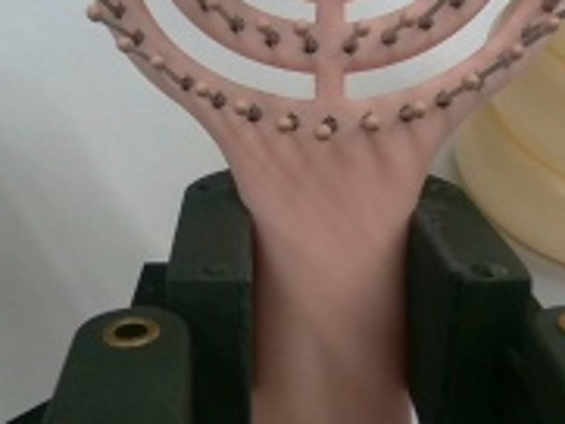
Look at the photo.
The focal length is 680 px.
(1) Tell me the distance from the camera to the hairbrush @ (319,104).
Solution: approximately 9.2 centimeters
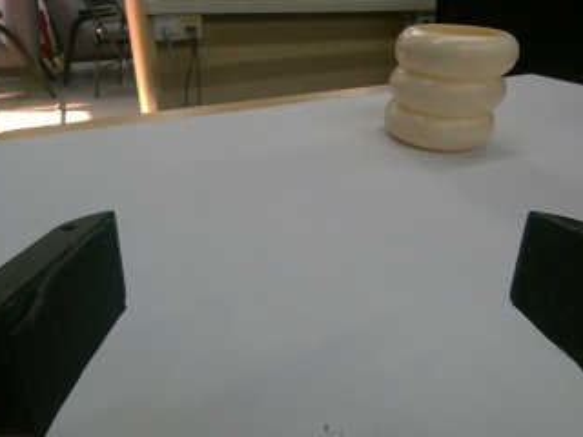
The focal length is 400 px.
(2) Tell me the distance from the camera to pixel (552,385).
Solution: approximately 17.0 centimeters
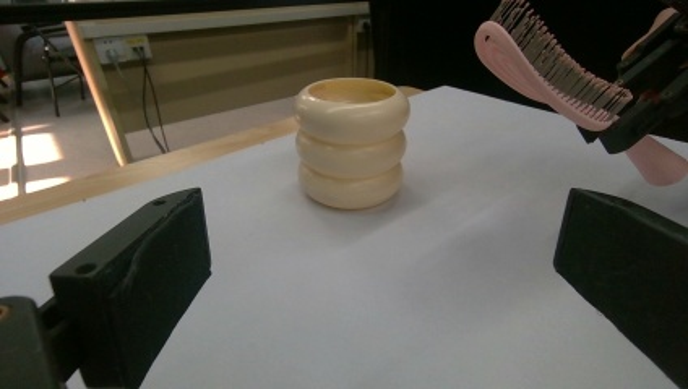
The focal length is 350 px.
(3) Tell me the distance from the camera to the cream ribbed cup @ (351,141).
Solution: approximately 28.8 centimeters
